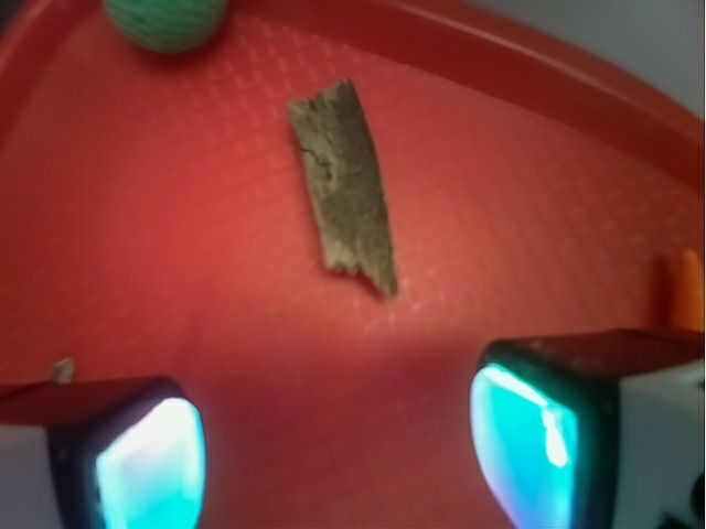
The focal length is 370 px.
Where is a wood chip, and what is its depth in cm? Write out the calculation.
Pixel: (329, 126)
Opposite edges: (322, 92), (366, 275)
Span in the image = √((366 − 322)² + (275 − 92)²) = 188 px
Real span ≈ 5.5 cm
Depth = focal length × real span / span in the image = 370 × 5.5 / 188 = 10.8 cm
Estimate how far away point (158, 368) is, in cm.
11.0
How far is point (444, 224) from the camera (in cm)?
11.5
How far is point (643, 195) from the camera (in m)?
0.115
